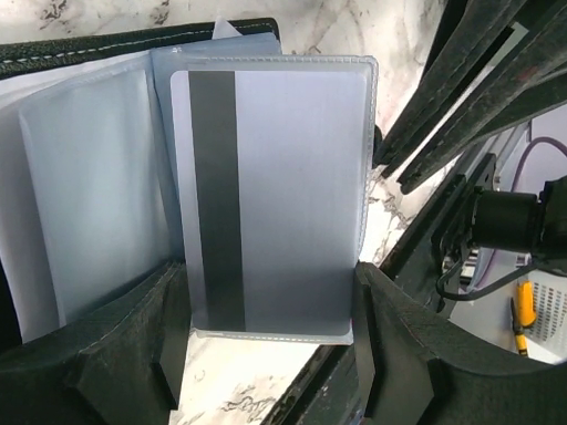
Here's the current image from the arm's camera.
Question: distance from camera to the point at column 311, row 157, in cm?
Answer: about 12.3 centimetres

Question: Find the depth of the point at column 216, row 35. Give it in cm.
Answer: about 15.1 centimetres

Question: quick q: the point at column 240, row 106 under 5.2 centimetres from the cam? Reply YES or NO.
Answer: NO

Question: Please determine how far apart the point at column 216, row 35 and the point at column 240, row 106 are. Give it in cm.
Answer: about 4.6 centimetres

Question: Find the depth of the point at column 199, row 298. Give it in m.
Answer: about 0.144 metres

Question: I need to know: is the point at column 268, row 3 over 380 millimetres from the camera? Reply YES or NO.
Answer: NO

